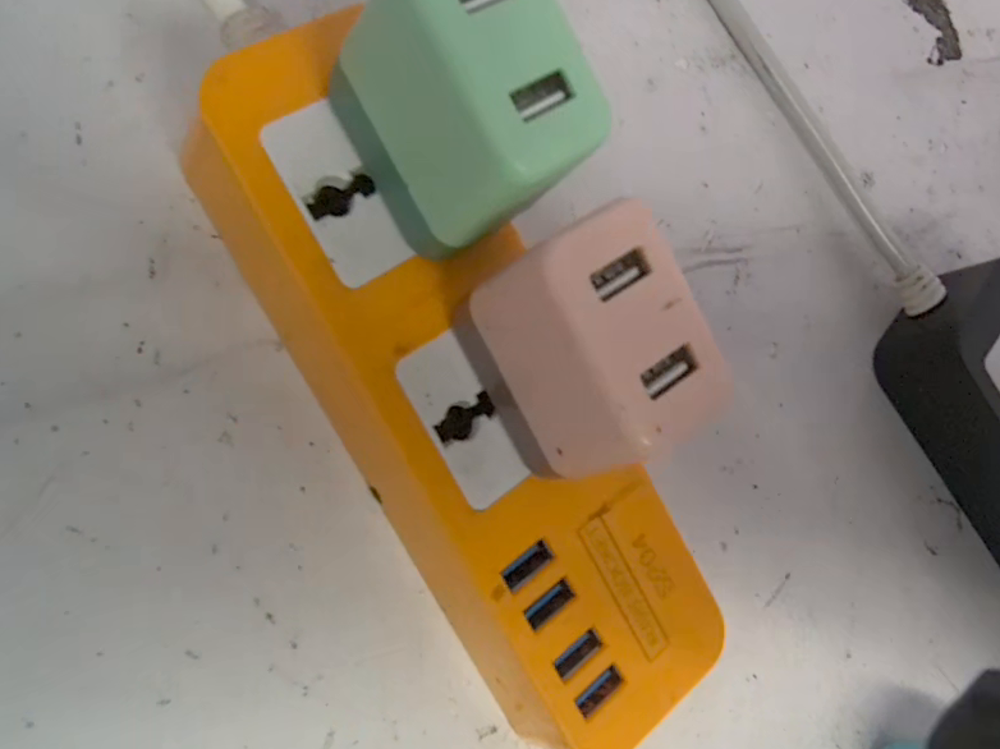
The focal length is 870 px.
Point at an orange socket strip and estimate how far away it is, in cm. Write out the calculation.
Location: (591, 658)
Edges: (254, 45), (658, 722)
Size in the image = sqrt((658 - 254)^2 + (722 - 45)^2) = 788 px
True size: about 15.7 cm
Depth = focal length * true size / size in the image = 870 * 15.7 / 788 = 17.3 cm
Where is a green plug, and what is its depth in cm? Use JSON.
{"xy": [472, 110], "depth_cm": 13.7}
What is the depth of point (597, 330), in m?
0.144
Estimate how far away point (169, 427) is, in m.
0.183
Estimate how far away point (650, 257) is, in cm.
15.1
